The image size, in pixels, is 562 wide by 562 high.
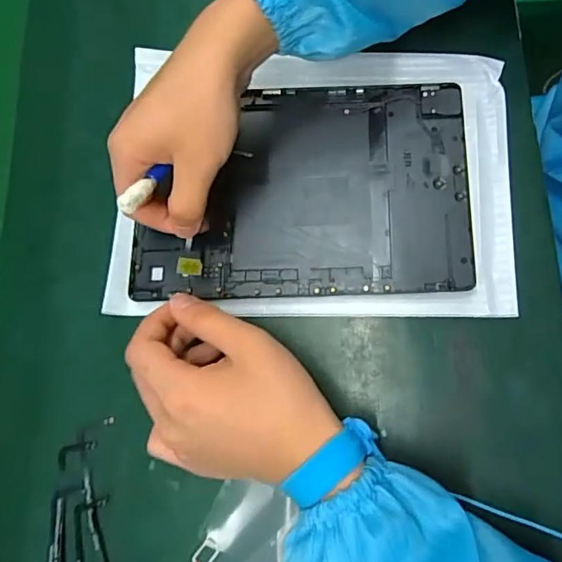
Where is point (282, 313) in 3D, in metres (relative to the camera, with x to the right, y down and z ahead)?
(0.005, 0.020, 0.354)

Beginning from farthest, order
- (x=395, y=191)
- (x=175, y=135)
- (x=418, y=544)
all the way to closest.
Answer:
(x=395, y=191), (x=175, y=135), (x=418, y=544)

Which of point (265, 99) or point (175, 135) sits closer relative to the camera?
point (175, 135)

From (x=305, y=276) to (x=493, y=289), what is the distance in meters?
0.130

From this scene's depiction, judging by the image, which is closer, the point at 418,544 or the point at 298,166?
the point at 418,544

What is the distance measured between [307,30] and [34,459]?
1.043ft

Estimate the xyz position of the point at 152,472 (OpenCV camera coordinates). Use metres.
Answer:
(-0.075, 0.118, 0.364)

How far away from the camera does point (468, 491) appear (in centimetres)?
31.1

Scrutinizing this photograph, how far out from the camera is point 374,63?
0.357 m

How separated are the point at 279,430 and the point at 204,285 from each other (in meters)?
0.125

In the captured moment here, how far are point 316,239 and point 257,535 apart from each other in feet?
0.622

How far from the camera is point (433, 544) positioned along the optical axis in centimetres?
25.9

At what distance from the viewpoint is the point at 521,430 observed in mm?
319

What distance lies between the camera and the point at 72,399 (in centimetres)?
37.7

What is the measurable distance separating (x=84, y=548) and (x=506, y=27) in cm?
45.6

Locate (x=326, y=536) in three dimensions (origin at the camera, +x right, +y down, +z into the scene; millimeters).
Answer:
(26, 123, 267)

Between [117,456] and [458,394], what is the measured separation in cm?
22.3

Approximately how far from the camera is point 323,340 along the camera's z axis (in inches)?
13.85

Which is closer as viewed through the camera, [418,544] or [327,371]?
[418,544]

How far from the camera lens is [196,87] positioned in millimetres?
282

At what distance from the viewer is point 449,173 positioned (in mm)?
340

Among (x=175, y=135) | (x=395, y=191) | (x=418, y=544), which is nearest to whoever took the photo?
(x=418, y=544)

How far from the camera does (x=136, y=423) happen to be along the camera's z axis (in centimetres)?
37.2
